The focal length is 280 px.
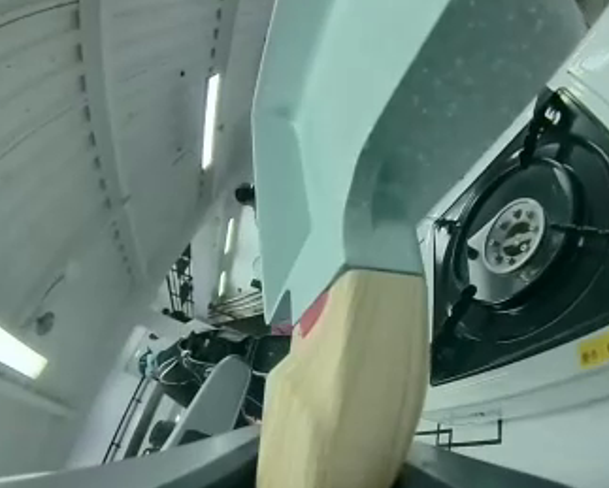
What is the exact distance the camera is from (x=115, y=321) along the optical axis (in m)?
3.522

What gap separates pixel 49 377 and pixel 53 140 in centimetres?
246.6

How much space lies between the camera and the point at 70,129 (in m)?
1.863

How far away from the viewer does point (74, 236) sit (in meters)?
2.340

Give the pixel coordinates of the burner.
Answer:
(519, 234)

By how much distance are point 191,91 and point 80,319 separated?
3.144 meters

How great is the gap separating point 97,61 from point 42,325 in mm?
2030

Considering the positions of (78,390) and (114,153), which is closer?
(114,153)

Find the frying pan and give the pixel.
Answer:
[378, 40]

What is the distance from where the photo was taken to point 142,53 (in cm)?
228.1

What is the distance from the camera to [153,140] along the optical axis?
3.113 m

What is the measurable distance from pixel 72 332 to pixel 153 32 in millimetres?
3272

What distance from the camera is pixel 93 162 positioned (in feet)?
7.489

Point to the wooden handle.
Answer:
[338, 419]

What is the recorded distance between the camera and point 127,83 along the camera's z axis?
2283 millimetres

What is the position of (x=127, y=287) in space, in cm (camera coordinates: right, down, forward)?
(-256.3, 57.8, 369.5)

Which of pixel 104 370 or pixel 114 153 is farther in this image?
pixel 104 370

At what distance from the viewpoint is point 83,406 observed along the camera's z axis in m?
2.822

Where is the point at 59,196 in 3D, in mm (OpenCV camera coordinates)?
(-2075, -454, 1996)
